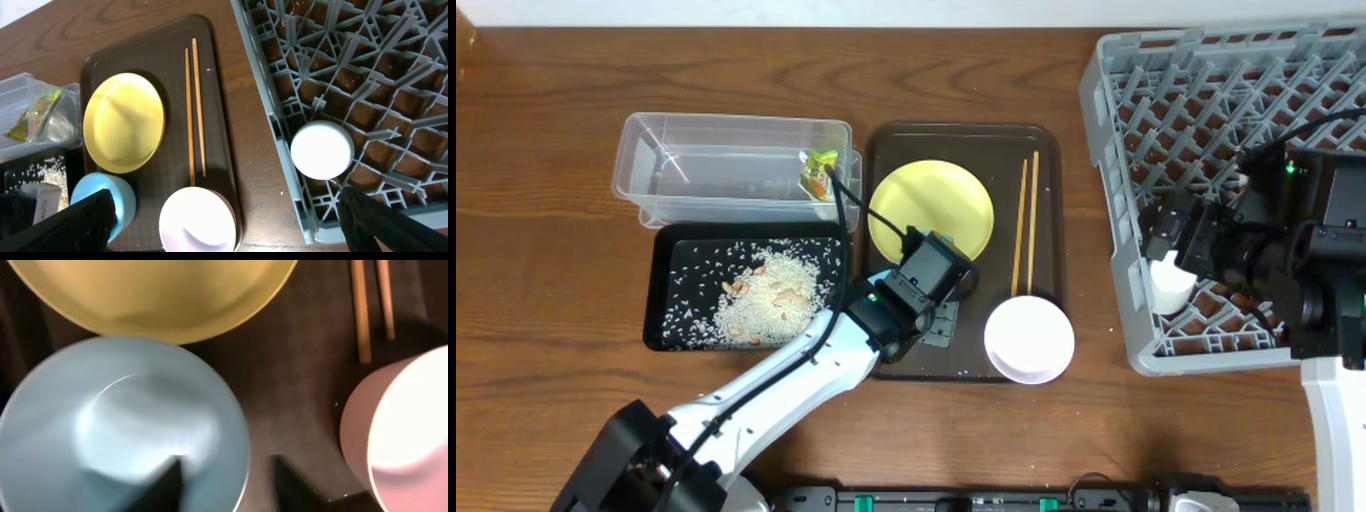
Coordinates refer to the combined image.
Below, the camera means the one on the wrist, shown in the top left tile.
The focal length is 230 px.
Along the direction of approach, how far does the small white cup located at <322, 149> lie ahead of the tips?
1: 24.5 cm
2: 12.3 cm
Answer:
2
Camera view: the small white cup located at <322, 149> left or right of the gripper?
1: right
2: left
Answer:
1
